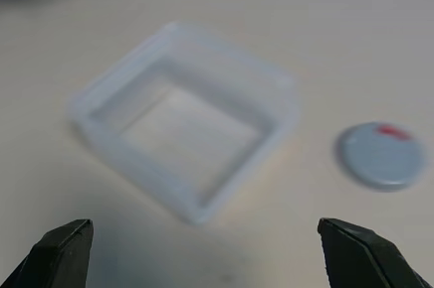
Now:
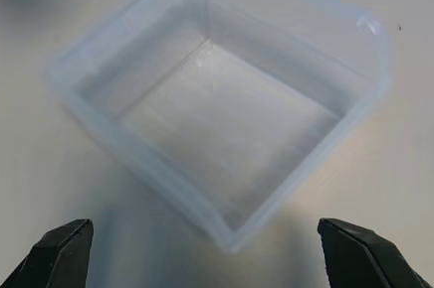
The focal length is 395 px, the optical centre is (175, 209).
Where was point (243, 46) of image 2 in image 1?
[202, 89]
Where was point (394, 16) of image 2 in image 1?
[304, 72]
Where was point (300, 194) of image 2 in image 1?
[242, 187]
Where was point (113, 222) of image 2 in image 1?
[114, 209]
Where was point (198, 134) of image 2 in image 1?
[172, 149]
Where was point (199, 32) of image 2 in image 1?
[170, 78]
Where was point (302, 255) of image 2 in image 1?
[244, 226]
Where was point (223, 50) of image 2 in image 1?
[188, 91]
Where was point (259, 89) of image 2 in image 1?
[214, 119]
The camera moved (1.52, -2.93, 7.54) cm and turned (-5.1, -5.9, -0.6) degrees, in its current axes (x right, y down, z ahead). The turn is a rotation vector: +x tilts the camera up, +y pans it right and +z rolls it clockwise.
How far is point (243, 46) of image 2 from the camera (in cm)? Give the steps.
Same point in image 1: (202, 89)
Lens distortion: small
Without the rotation = (202, 89) rotated by (5.1, 5.9, 0.6) degrees = (246, 48)
Parallax in x = 246 - 243 = 3 px, too small to triangulate
Depth by eye ≈ 21.4 cm
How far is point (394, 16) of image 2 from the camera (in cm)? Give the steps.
Same point in image 1: (304, 72)
Lens distortion: small
Without the rotation = (304, 72) rotated by (5.1, 5.9, 0.6) degrees = (358, 26)
Parallax in x = 358 - 394 = -36 px
Pixels from centre = 358 - 175 = 183 px
Depth = (focal length × move right - pixels from centre × move ahead) / parallax = (395 × 1.52 - 183 × 7.54) / (-36) = (600.4 - 1379.82) / (-36) = -779.42 / (-36) = 21.7 cm
